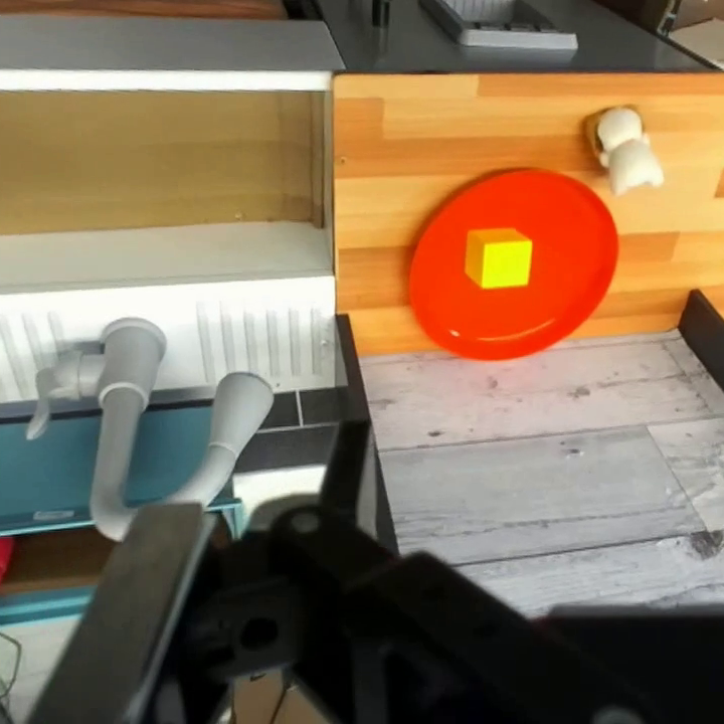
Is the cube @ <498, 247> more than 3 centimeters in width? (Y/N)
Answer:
Y.
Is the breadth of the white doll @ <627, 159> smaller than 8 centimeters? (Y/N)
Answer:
Y.
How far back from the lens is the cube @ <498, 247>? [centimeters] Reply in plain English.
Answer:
The cube @ <498, 247> has a depth from the camera of 62.0 centimeters.
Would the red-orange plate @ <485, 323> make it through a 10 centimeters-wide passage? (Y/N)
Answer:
N.
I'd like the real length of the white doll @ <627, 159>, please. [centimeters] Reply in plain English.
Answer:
At full length, the white doll @ <627, 159> measures close to 6.6 centimeters.
